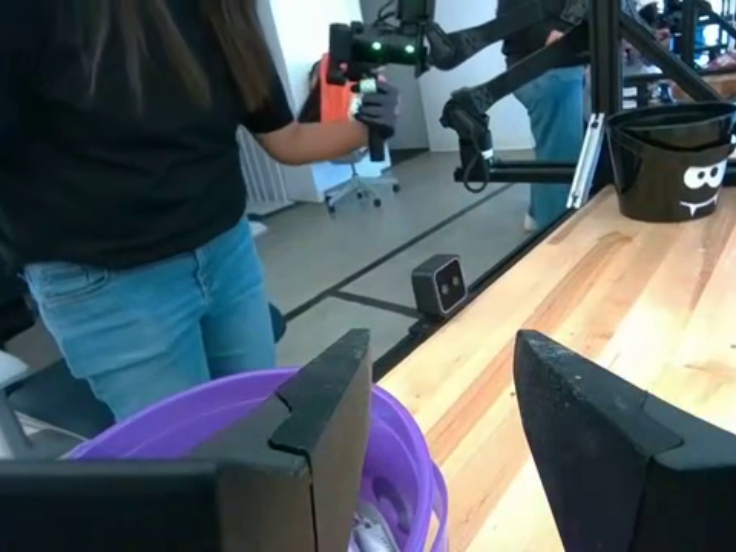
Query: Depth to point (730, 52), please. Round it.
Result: Around 161 centimetres.
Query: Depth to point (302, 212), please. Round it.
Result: Around 444 centimetres.
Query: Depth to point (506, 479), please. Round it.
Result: Around 29 centimetres.
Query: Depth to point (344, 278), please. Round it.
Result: Around 290 centimetres.
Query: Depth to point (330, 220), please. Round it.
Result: Around 406 centimetres.
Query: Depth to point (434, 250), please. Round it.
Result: Around 300 centimetres.
